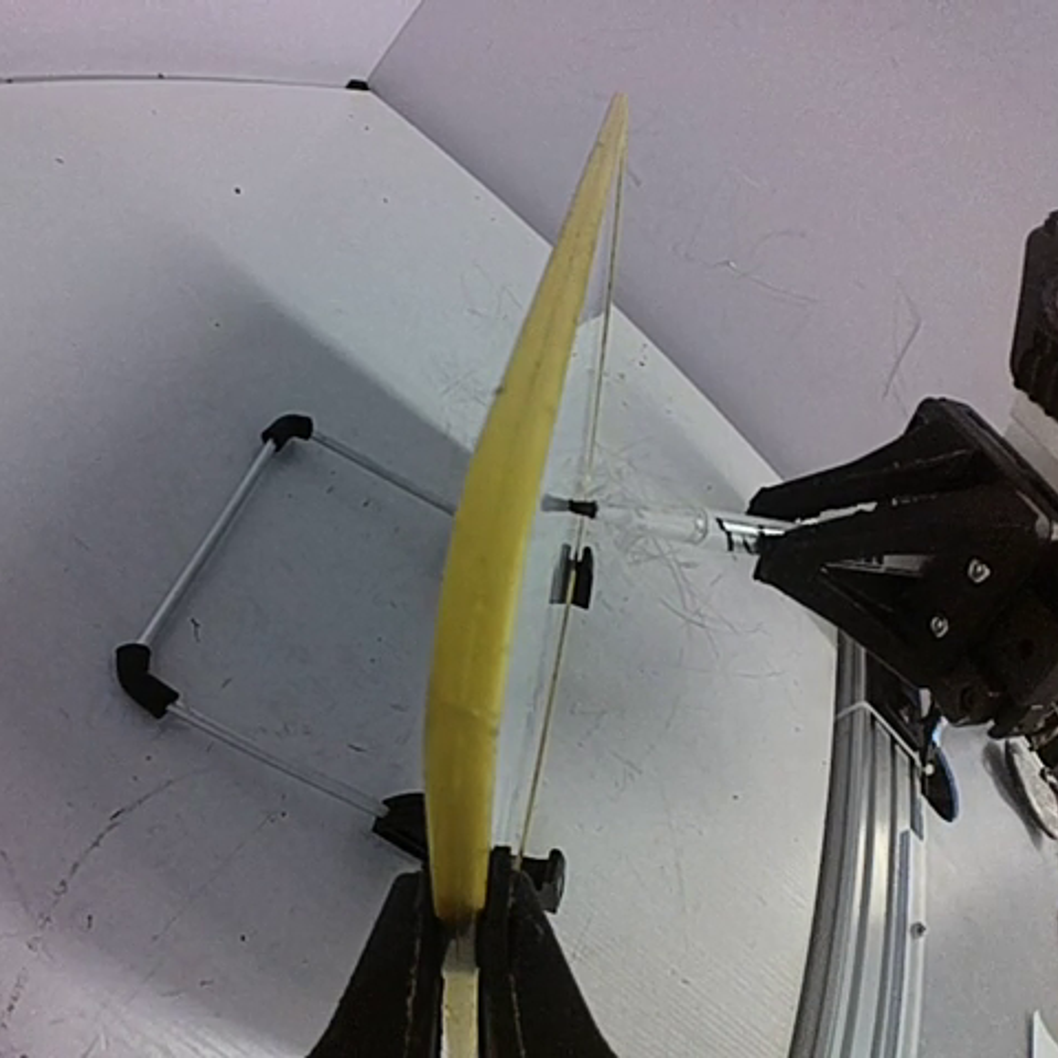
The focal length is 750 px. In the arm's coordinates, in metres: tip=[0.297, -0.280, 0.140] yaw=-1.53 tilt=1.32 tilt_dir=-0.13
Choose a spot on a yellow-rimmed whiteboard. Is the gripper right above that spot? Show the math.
Yellow-rimmed whiteboard: at (499, 640)
Spot straight below the gripper: (200, 998)
Error right in the image ≈ -0.028 m (measured in the arm's xy plane; from this camera angle, the point appears right of the landing spot)
Error up in the image ≈ 0.003 m
Image right, in the arm's axes = (cos(yaw), sin(yaw)) = (cos(-1.53), sin(-1.53)) = (0.041, -0.999)
Image up, in the arm's axes = (-sin(yaw), cos(yaw)) = (0.999, 0.041)
Move = error right × image right + error up × image up = -0.028 × (0.041, -0.999) + 0.003 × (0.999, 0.041) = (0.002, 0.028) m
Goal = tip + move = (0.297, -0.280) + (0.002, 0.028) = (0.299, -0.252) m
Distance to move = √(0.002² + 0.028²) = 0.028 m
Lined up (within 0.02 m)? 0.028 ≥ 0.02, so no
